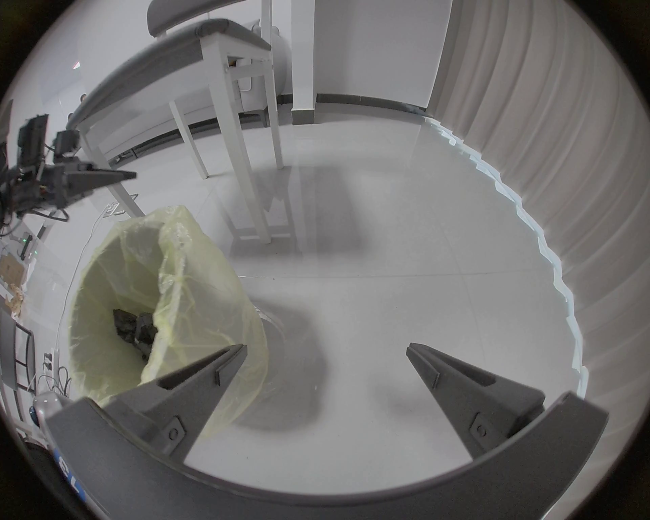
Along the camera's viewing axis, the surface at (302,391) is 0.273 m out.
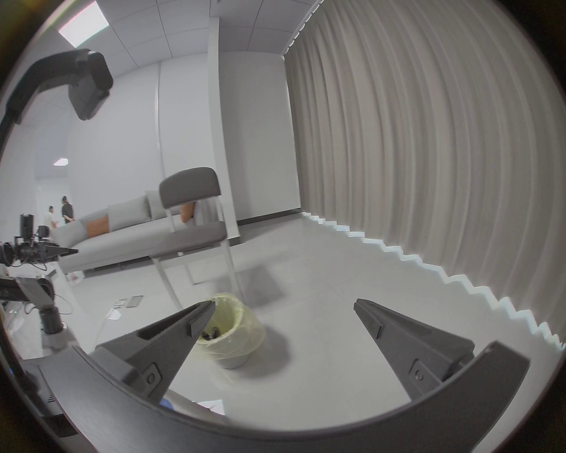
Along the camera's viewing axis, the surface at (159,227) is 1.300 m out.
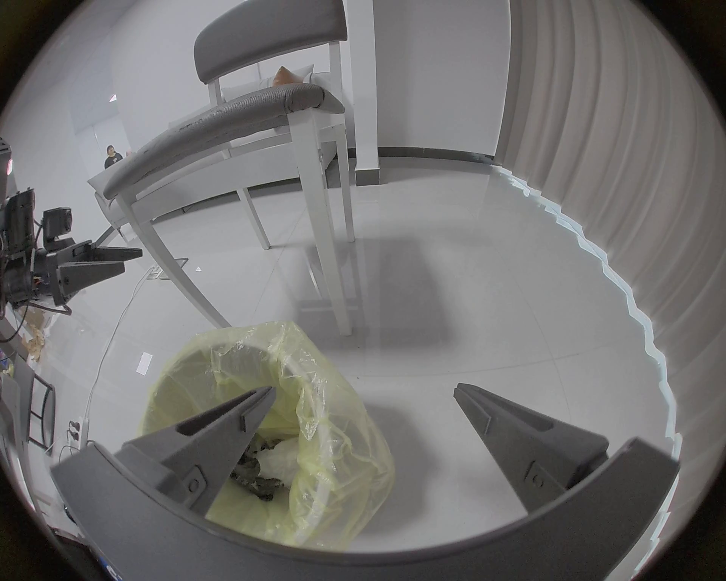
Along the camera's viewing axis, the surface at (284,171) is 0.188 m out.
